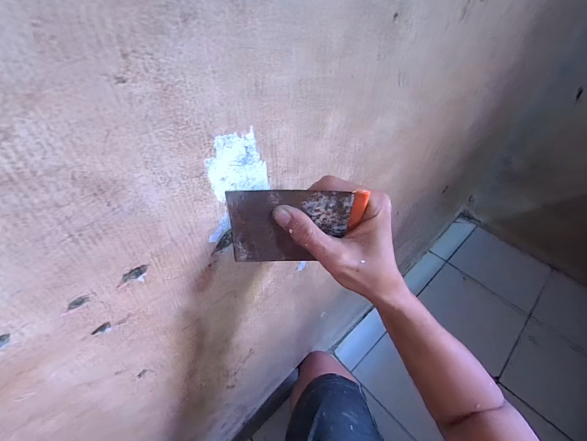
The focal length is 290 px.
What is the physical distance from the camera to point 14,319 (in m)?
0.145

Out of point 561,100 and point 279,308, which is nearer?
point 279,308

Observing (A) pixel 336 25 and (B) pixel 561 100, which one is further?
(B) pixel 561 100

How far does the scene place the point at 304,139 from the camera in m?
0.233

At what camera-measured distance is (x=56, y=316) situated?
0.161 m

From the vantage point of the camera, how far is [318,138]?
0.245m

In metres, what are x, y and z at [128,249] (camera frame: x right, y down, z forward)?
(-0.098, 0.017, 0.171)

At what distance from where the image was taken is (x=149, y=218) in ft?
0.555

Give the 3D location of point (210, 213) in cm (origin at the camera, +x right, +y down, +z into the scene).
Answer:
(-5.9, -0.5, 20.3)

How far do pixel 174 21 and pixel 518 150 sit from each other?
52.71 inches

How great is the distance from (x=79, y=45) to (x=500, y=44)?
0.576 meters

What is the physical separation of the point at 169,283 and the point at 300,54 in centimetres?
18.3

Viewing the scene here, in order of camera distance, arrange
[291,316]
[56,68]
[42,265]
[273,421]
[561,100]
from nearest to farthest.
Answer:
[56,68]
[42,265]
[291,316]
[273,421]
[561,100]

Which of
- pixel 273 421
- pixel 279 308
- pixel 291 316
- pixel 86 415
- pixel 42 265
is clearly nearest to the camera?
pixel 42 265

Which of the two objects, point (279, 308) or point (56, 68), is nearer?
point (56, 68)

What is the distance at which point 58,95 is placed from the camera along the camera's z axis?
109 mm

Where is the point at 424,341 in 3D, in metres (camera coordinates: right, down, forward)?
(0.121, 0.112, 0.265)

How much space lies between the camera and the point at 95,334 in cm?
18.9

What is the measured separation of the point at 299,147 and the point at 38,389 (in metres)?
0.239

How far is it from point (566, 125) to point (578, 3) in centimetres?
36.5

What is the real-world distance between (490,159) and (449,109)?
0.910 meters

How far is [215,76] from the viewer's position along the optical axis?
15.1 centimetres

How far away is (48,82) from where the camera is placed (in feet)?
0.345
